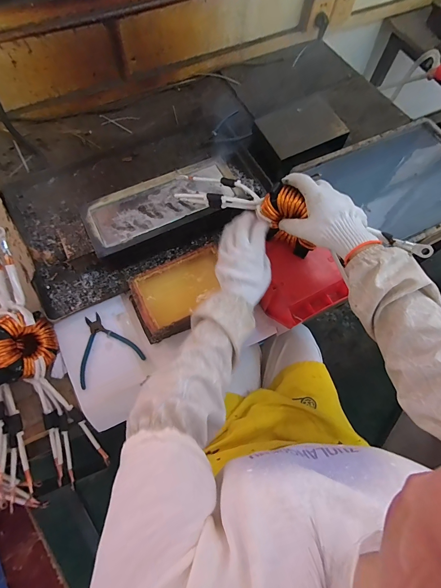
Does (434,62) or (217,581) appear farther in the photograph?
(434,62)

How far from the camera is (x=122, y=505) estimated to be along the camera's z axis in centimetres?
24.0

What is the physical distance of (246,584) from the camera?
17.2 cm

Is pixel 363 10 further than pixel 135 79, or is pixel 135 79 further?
pixel 363 10

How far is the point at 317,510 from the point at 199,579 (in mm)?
99

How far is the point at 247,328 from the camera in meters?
0.445

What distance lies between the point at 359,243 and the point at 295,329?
329 millimetres

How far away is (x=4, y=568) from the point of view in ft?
1.840

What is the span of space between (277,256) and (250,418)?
30.2cm

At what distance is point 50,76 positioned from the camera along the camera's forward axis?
80.3 cm

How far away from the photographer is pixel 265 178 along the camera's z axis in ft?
2.540

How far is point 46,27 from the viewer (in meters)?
0.716

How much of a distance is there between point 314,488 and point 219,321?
22.7 centimetres

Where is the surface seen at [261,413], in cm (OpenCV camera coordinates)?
(7.4, 21.5, 53.6)

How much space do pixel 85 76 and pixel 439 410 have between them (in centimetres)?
109.1

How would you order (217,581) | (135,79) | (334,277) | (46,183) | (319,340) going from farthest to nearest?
(319,340), (135,79), (46,183), (334,277), (217,581)

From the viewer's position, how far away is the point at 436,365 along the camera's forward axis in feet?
1.098

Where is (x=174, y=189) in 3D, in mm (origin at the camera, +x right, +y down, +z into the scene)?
(-102, -230, 657)

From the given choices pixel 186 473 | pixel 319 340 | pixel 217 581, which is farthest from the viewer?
pixel 319 340

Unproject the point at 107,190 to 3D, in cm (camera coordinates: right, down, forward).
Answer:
(-28.5, -26.1, 75.5)

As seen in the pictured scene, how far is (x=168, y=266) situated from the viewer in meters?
0.621

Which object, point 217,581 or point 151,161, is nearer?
point 217,581

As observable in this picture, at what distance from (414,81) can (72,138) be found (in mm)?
1227
